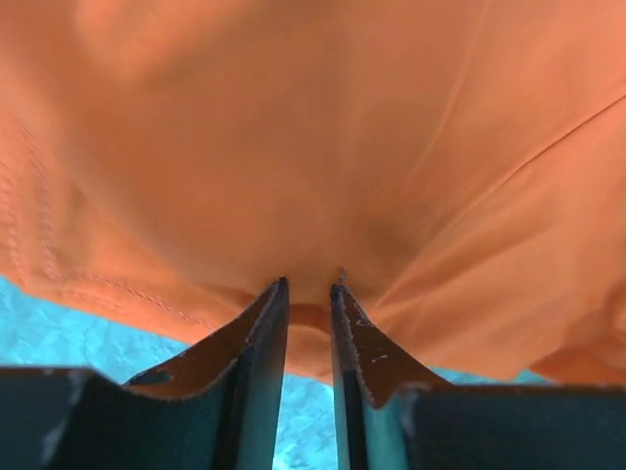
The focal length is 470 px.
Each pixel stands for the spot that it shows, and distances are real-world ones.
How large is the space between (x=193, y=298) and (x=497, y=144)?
108 mm

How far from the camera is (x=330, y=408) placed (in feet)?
0.663

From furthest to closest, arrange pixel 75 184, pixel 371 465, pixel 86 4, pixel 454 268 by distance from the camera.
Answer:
pixel 454 268, pixel 75 184, pixel 86 4, pixel 371 465

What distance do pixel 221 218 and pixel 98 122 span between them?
1.64 inches

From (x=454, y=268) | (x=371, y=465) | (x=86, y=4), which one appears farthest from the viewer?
(x=454, y=268)

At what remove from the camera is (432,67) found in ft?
0.393

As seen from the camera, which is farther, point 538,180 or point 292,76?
point 538,180

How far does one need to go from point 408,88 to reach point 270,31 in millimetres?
38

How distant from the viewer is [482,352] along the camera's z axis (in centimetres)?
18.3

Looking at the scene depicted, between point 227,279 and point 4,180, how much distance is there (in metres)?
0.068

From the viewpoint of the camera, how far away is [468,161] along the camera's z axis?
0.135m

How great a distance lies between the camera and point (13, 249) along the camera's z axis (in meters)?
0.141

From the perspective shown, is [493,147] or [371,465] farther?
[493,147]

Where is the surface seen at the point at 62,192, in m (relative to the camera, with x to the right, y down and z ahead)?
(-0.071, -0.012, 0.134)

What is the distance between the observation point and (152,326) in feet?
0.536

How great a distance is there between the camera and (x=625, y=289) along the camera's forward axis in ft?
0.543

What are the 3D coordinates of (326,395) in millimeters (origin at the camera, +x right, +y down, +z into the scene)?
(6, 68, 196)

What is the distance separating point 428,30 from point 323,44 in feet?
0.086

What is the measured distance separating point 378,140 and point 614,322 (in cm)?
12.2

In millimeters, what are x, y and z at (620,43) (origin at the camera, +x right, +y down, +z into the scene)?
(81, -50, 119)

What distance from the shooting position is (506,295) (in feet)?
0.538

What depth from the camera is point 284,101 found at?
0.122 meters

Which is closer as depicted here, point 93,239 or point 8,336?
point 93,239
